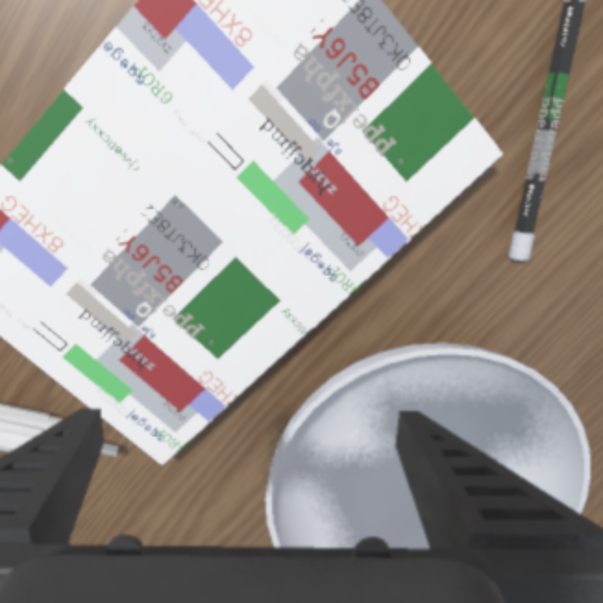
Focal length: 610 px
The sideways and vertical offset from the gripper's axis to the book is 18 millimetres left and 30 millimetres up.
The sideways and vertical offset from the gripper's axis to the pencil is 146 millimetres right and 60 millimetres up.
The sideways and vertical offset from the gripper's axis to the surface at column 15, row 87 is 114 millimetres left and 70 millimetres up.
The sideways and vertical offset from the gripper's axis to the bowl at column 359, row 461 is 67 millimetres right and 142 millimetres down.
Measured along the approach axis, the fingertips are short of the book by 181 millimetres.
